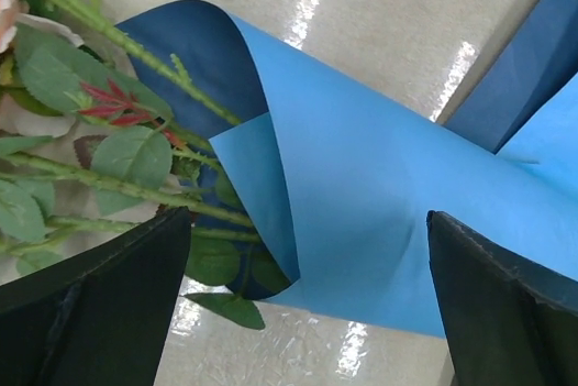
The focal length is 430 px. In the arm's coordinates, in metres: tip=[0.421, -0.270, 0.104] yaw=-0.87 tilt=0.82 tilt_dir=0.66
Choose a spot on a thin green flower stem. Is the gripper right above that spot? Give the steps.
Thin green flower stem: at (64, 172)
Where the gripper would land: (307, 215)
Gap right in the picture ≈ -0.103 m
Gap up in the picture ≈ 0.013 m
Picture right, in the arm's axes = (cos(yaw), sin(yaw)) = (cos(-0.87), sin(-0.87)) = (0.645, -0.764)
Picture up, in the arm's axes = (-sin(yaw), cos(yaw)) = (0.764, 0.645)
Move = gap right × picture right + gap up × picture up = -0.103 × (0.645, -0.764) + 0.013 × (0.764, 0.645) = (-0.057, 0.087) m
Goal = tip + move = (0.421, -0.270) + (-0.057, 0.087) = (0.364, -0.183) m
Distance to move = √((-0.057)² + 0.087²) = 0.104 m
Lined up (within 0.02 m)? 0.104 ≥ 0.02, so no
